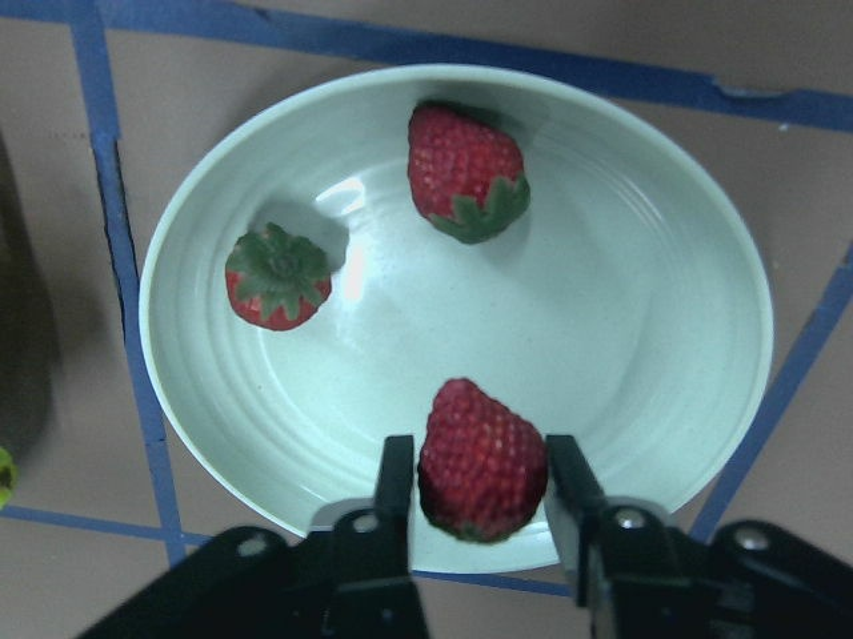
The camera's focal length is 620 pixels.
- Is a finger opening of 70mm wide enough for the strawberry at (484, 459)?
= Yes.
- Locate the strawberry at (484, 459) first; is the pale mint plate at (615, 318) on its left or right side in the image?
= right
- On screen, must the pale mint plate at (615, 318) move down or up to reach the strawberry at (484, 459)?
= down
- depth check: moving the pale mint plate at (615, 318) to the strawberry at (484, 459), does it go closer to the camera or farther from it?
= closer
